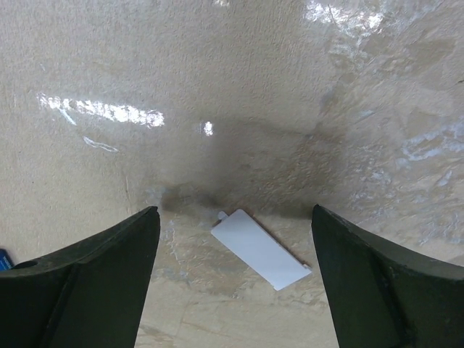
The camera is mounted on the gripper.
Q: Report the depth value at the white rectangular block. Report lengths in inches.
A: approximately 6.3in
